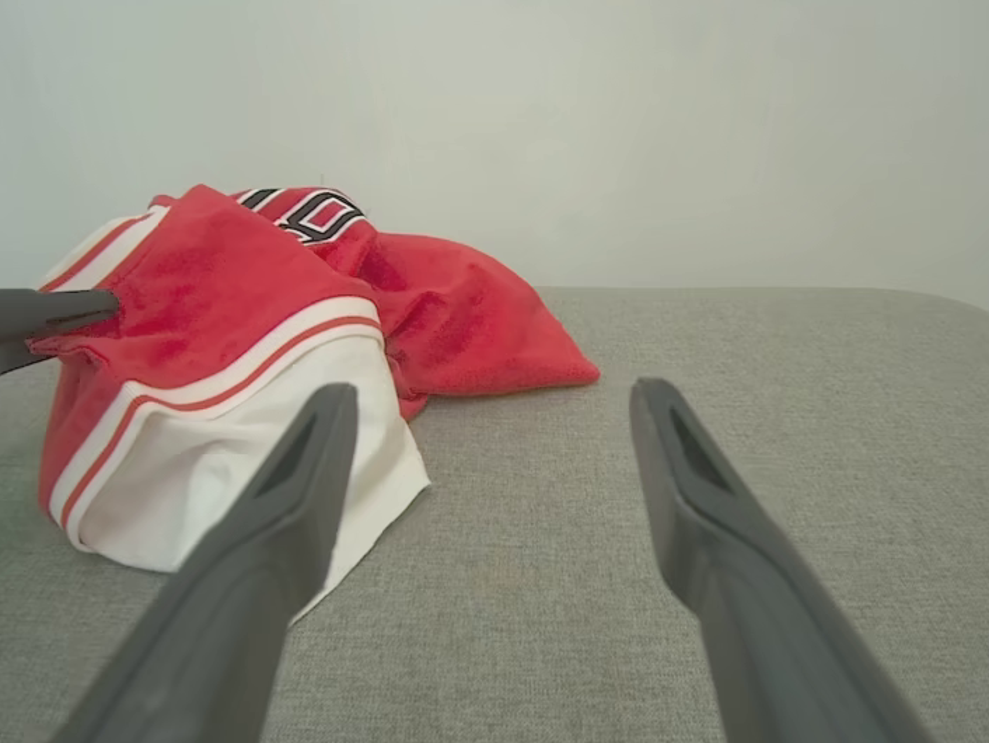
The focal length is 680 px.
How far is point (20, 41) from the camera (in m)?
0.538
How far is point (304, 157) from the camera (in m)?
0.584
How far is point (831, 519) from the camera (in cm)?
26.9
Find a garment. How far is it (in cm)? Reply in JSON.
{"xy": [283, 300], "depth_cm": 26.5}
